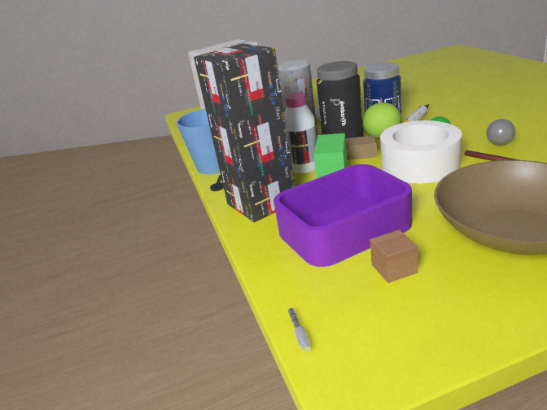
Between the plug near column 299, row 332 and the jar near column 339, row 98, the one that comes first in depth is the plug.
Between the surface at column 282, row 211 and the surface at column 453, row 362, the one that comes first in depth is the surface at column 453, row 362.
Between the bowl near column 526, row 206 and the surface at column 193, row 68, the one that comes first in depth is the bowl near column 526, row 206.
